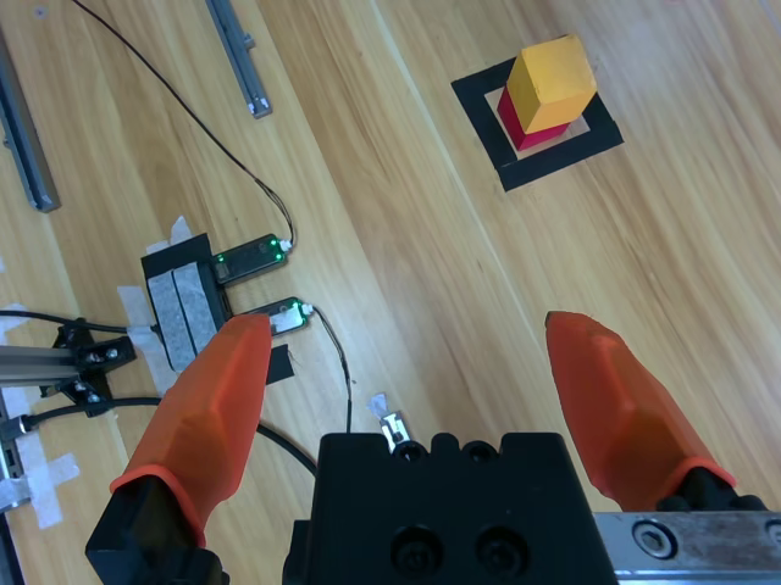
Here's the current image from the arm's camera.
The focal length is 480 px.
The camera is separated from the square located at (603, 134) by 15 in.
The camera is separated from the yellow cube located at (552, 84) by 12 in.
A grasp on the yellow cube located at (552, 84) requires a jaw opening of about 2 in.
